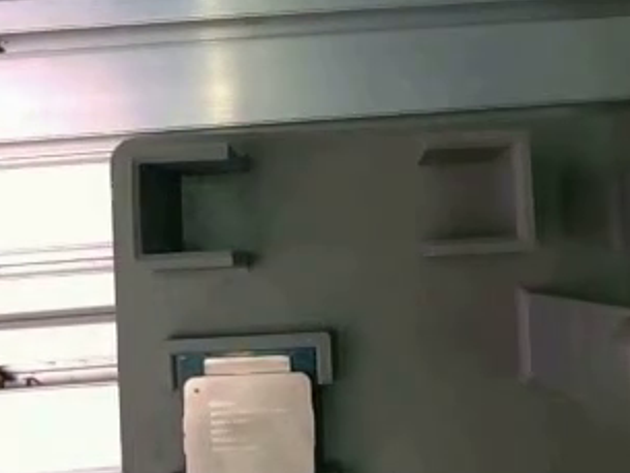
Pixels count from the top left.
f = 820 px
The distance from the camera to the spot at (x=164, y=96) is 301mm.
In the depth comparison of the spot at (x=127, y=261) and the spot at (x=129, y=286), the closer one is the spot at (x=127, y=261).
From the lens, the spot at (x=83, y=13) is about 303mm away.
